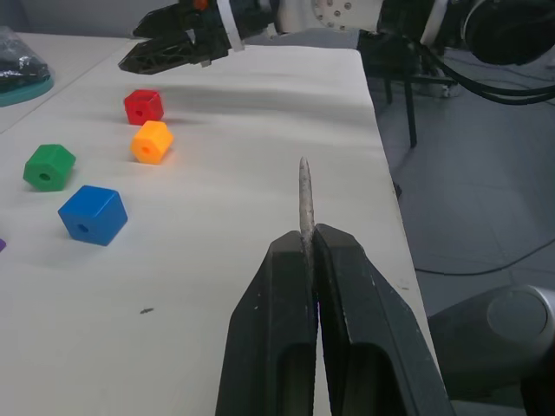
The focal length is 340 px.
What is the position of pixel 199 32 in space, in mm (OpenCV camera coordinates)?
(-74, -163, 320)

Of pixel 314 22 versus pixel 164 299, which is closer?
pixel 164 299

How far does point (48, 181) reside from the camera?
0.274m

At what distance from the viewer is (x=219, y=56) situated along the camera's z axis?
1.116ft

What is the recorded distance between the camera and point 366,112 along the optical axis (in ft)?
1.313

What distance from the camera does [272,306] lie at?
0.063 metres

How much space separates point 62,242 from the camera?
0.240 m

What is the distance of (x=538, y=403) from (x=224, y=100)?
457mm

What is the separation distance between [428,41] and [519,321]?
0.933 ft

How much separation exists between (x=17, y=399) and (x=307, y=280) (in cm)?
18.0

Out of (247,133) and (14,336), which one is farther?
(247,133)

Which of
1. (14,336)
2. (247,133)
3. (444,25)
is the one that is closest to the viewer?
(14,336)

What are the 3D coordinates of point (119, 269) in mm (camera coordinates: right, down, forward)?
(-103, 42, 222)

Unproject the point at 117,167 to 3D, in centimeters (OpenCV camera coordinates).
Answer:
(-14.5, -3.5, 30.8)

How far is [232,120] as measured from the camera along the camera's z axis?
14.78 inches

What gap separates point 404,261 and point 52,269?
0.767 ft

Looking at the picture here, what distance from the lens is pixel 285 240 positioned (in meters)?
0.086

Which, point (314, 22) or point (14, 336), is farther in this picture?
point (314, 22)

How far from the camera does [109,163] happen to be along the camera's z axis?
1.026 feet

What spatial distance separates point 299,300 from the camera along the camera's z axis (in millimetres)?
65

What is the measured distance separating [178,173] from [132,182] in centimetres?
3.9

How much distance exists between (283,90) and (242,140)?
0.133 m

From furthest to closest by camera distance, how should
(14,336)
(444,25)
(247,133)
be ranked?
(247,133) > (444,25) > (14,336)
